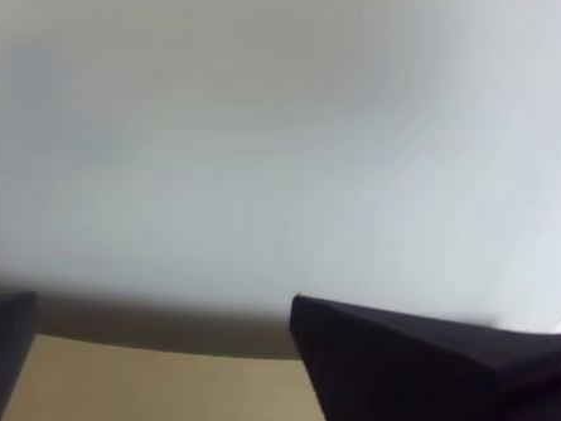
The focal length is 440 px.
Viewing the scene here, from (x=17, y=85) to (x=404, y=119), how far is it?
0.430m

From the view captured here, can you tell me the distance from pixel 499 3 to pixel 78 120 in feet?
1.635

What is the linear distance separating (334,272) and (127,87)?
0.401 metres

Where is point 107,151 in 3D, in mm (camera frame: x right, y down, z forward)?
(-184, -64, 439)

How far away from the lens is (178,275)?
584 mm

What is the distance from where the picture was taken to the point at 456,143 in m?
0.537

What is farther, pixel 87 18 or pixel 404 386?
pixel 87 18

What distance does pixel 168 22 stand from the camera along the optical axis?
0.369m

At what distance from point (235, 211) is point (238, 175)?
0.052m

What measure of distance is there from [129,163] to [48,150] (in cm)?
9.2

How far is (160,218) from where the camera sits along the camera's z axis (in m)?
0.513

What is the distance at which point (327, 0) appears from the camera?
1.277 feet

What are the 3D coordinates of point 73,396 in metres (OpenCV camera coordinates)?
(-0.215, 0.210, 0.409)

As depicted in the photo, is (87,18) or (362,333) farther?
(87,18)

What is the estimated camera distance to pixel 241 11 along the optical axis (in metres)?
0.379

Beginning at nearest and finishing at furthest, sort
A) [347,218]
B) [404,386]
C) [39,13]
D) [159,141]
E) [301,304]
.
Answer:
[404,386], [301,304], [39,13], [159,141], [347,218]

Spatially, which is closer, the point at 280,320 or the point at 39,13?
the point at 39,13

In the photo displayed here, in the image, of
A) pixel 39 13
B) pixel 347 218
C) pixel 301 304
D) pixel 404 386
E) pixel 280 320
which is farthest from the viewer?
pixel 280 320

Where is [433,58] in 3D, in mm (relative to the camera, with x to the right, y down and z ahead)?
(181, -165, 453)

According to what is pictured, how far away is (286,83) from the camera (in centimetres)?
43.7

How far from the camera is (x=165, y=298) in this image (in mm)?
611

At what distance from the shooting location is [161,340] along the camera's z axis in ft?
2.232

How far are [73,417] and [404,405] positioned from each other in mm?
441
